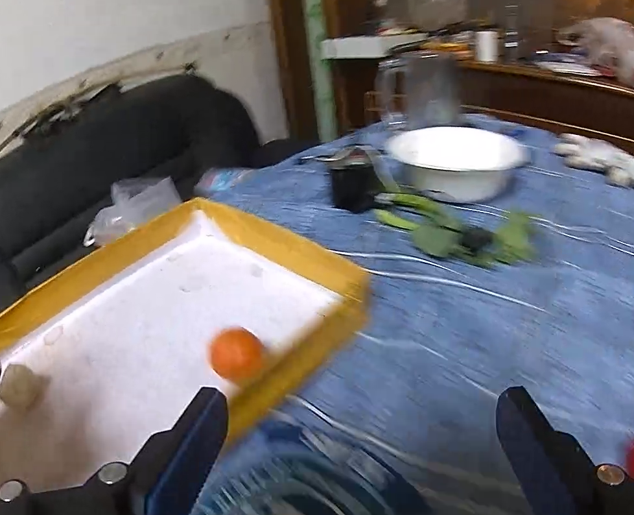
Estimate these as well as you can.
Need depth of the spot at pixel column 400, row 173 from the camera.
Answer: ~431 millimeters.
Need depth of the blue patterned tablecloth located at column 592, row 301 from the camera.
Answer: ~252 millimeters.
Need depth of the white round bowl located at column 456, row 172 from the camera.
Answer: ~363 millimeters.
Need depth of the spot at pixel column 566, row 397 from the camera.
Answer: ~193 millimeters.
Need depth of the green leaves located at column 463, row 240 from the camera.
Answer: ~319 millimeters.
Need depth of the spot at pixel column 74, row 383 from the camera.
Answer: ~261 millimeters.
